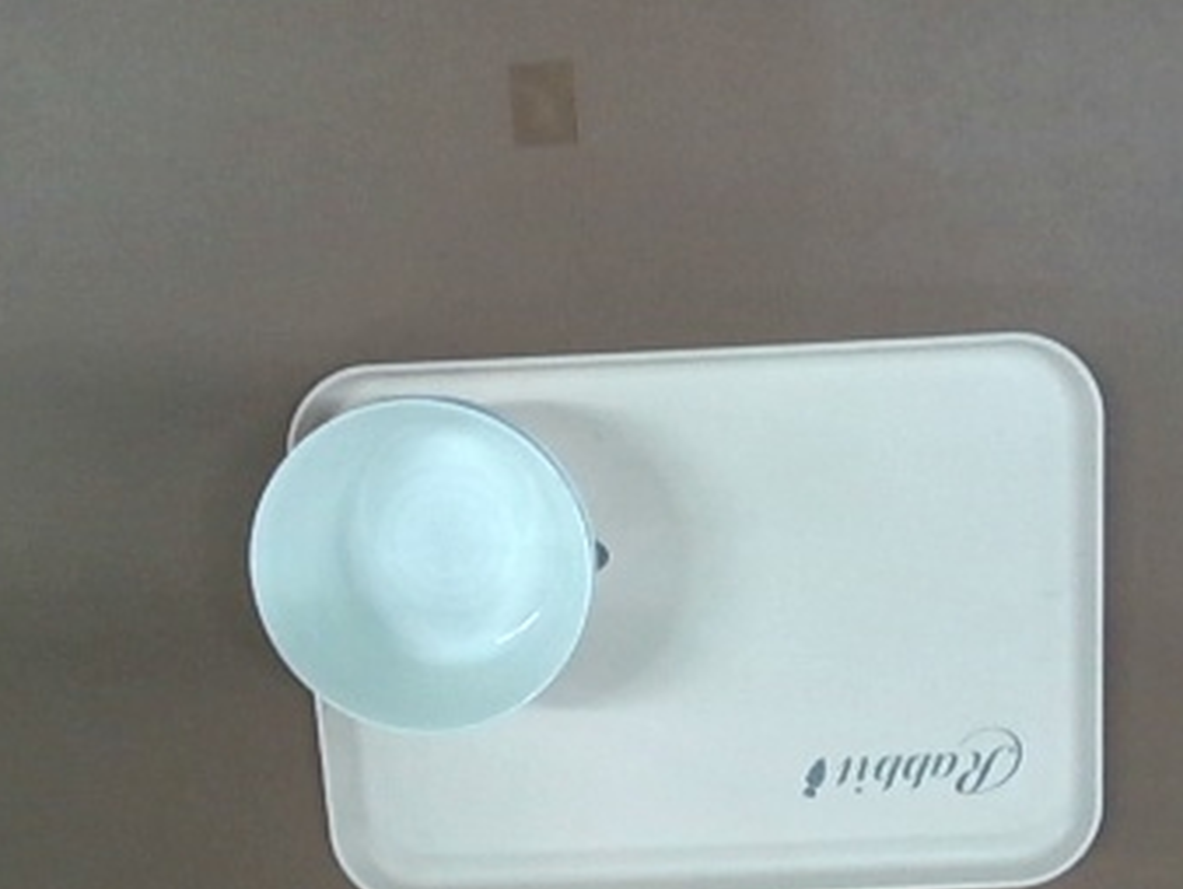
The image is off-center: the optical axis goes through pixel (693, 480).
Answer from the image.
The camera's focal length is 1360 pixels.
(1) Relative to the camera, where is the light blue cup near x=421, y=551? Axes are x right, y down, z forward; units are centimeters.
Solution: (-10.2, 2.7, 51.2)
